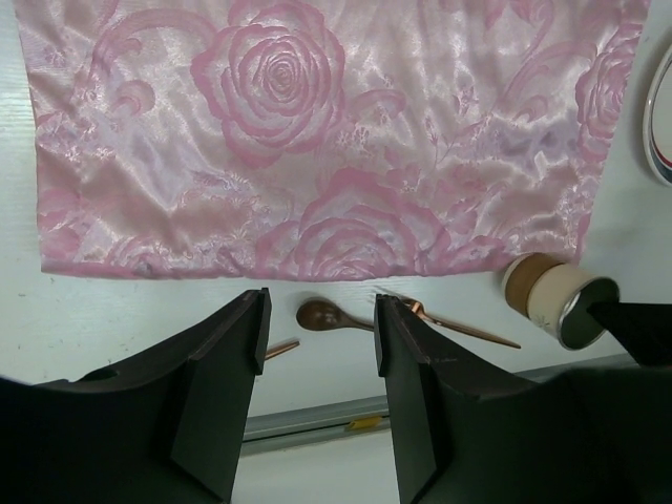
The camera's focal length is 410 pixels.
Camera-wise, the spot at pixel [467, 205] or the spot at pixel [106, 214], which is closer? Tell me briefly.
The spot at pixel [106, 214] is nearer.
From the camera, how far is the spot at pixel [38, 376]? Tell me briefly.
Roughly 0.363 meters.
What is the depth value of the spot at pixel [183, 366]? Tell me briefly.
Close to 0.081 meters.
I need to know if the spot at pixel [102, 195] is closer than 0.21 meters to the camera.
No
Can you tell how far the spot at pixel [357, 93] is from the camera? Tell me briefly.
Its depth is about 0.355 meters.
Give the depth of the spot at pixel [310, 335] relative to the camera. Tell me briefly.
It's 0.426 meters away.
